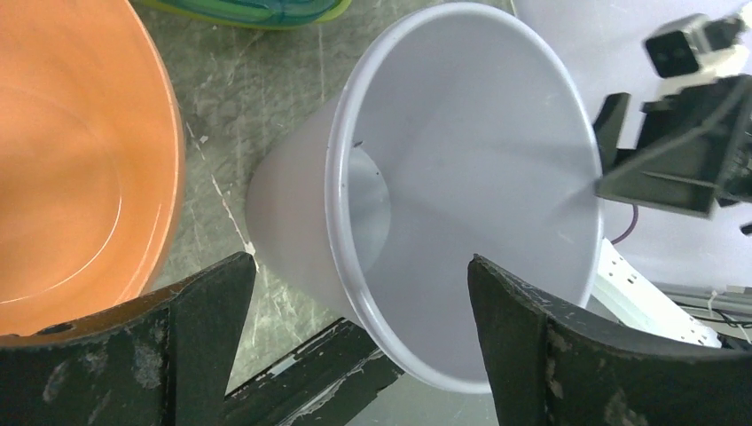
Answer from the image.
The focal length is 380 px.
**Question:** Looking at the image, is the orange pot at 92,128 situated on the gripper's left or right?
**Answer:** left

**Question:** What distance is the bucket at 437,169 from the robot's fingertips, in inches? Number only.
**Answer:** 11.3

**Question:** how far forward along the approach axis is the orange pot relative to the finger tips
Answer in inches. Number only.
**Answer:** 7.8

